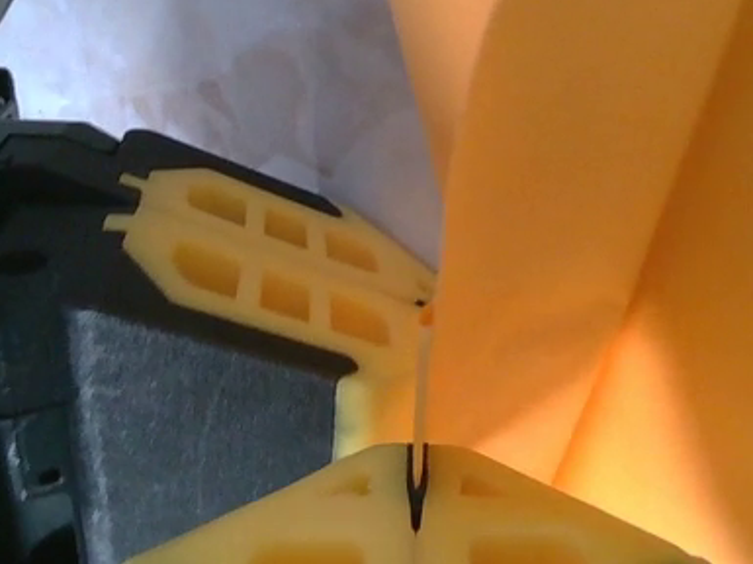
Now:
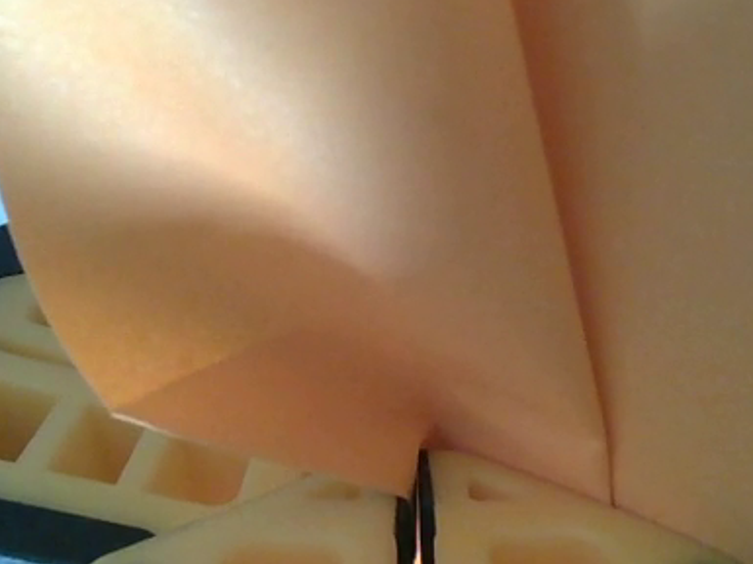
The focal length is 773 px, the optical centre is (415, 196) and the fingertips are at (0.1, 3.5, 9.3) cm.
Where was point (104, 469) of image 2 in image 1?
[297, 311]
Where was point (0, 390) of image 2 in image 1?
[201, 246]
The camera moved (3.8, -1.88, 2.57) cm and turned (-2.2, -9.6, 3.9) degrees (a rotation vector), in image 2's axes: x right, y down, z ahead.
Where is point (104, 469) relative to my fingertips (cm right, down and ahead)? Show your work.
Same point in image 1: (297, 311)
Lens distortion: small
Without the rotation = (297, 311) rotated by (2.2, 9.6, -3.9) degrees = (435, 283)
Disparity in x = 435 - 104 = 331 px
Pixels from centre = 435 - 415 = 20 px
Depth = (focal length * move right - pixels from centre * move ahead) / disparity = (773 * 3.8 - 20 * 2.57) / 331 = (2937.4 - 51.4) / 331 = 2886 / 331 = 8.7 cm
Right of the camera = (x - centre x) * depth / focal length = (104 - 415) * 8.7 / 773 = -3.5 cm
Down from the camera = (y - centre y) * depth / focal length = (469 - 196) * 8.7 / 773 = 3.1 cm
From the fingertips = (right, down, depth) - fingertips = (-3.5, 3.1, 8.7) - (0.1, 3.5, 9.3) = (-3.6, -0.4, -0.6) cm
Would the fingertips close on that exact spot? maybe
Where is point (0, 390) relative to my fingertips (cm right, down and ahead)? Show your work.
Same point in image 1: (201, 246)
Lens distortion: small
Without the rotation = (201, 246) rotated by (2.2, 9.6, -3.9) degrees = (338, 225)
Disparity in x = 338 - 0 = 338 px
Pixels from centre = 338 - 415 = -77 px
Depth = (focal length * move right - pixels from centre * move ahead) / disparity = (773 * 3.8 - (-77) * 2.57) / 338 = (2937.4 - (-197.89)) / 338 = 3135.29 / 338 = 9.3 cm
Right of the camera = (x - centre x) * depth / focal length = (0 - 415) * 9.3 / 773 = -5.0 cm
Down from the camera = (y - centre y) * depth / focal length = (390 - 196) * 9.3 / 773 = 2.3 cm
From the fingertips = (right, down, depth) - fingertips = (-5.0, 2.3, 9.3) - (0.1, 3.5, 9.3) = (-5.1, -1.2, 0.0) cm
Would the fingertips close on that exact spot? no
